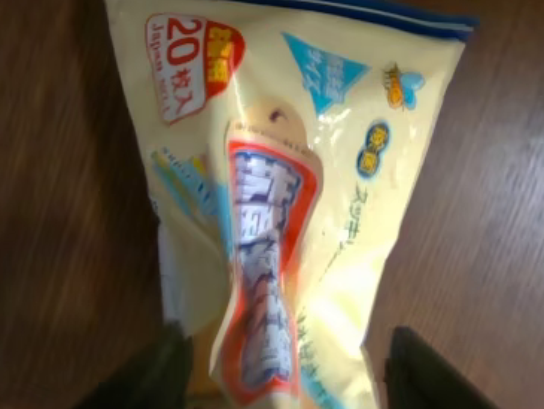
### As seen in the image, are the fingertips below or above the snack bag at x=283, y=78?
Below.

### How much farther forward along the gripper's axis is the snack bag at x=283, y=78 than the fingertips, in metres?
0.084 metres.

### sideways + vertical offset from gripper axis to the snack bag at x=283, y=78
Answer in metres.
Left 0.001 metres, up 0.033 metres.

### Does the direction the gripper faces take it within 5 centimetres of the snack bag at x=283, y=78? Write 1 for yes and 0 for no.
1

